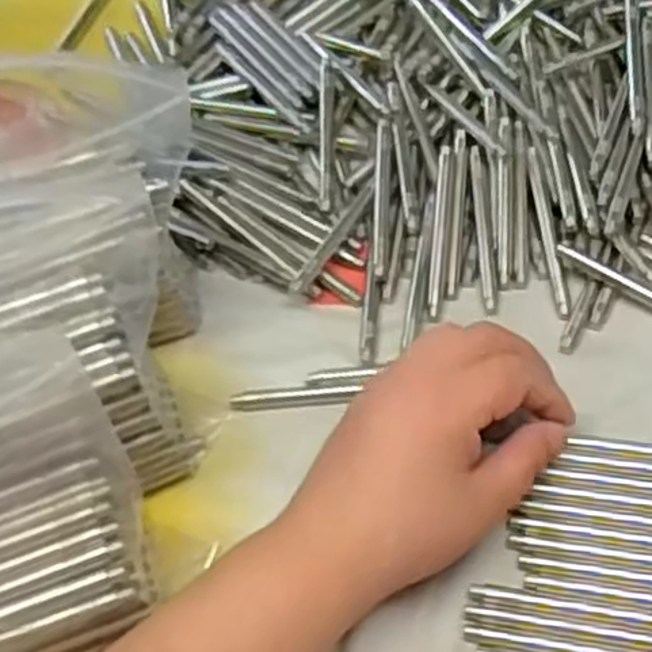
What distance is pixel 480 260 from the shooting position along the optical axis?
45.6 cm

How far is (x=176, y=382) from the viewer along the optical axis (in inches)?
17.68

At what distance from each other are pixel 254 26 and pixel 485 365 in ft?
0.984

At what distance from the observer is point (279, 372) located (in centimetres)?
45.1

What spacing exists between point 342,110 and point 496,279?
14.2 centimetres

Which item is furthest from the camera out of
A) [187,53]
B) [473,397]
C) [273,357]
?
[187,53]

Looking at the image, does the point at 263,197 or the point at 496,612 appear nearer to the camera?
the point at 496,612

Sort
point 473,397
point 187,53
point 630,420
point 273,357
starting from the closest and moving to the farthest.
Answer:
1. point 473,397
2. point 630,420
3. point 273,357
4. point 187,53

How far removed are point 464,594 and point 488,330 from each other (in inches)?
4.15

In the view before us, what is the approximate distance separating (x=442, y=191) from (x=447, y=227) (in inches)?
0.79

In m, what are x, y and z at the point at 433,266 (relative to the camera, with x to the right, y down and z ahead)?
(0.053, -0.029, 0.455)

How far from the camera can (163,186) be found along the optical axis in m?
0.400

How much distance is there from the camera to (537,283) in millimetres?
447

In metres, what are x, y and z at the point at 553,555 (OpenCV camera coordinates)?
(0.091, 0.092, 0.365)

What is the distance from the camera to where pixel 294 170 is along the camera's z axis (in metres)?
0.509

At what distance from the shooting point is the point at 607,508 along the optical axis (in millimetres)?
374

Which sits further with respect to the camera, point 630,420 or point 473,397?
point 630,420

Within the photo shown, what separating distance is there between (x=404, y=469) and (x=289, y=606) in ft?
0.201

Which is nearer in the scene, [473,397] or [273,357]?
[473,397]

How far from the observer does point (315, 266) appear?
463 millimetres

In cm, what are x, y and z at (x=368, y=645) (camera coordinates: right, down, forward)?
(1.7, 12.3, 36.0)

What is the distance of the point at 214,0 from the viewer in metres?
0.589

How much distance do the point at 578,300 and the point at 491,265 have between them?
0.150 ft
